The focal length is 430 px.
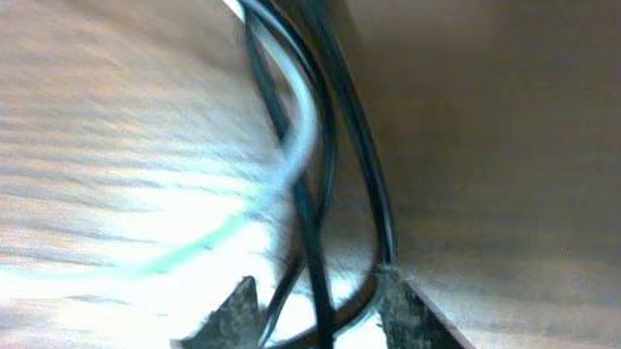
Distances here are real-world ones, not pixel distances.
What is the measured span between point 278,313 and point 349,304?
0.019 meters

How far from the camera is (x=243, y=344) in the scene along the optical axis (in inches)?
3.23

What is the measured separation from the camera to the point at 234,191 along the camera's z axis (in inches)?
4.25

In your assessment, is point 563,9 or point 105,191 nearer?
point 563,9

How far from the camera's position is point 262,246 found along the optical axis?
109 millimetres

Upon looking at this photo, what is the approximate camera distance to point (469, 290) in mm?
104

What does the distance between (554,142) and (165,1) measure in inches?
3.75

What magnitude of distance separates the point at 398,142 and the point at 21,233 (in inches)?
4.16

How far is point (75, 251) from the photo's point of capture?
0.387 feet

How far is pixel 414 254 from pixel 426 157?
0.078 ft

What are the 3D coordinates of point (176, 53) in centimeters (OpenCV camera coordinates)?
(-3.2, -2.9, 10.3)

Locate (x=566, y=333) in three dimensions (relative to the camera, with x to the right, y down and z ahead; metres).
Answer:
(0.062, 0.038, 0.103)

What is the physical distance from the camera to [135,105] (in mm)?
107

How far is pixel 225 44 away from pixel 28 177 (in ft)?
0.217

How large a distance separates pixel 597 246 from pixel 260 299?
8.2 centimetres

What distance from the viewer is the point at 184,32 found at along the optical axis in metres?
0.102

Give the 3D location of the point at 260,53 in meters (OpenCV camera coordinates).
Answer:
(-0.012, -0.028, 0.100)

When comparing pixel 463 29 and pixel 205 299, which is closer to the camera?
pixel 463 29

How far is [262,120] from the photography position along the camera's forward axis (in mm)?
103

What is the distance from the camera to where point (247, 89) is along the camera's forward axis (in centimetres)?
10.2
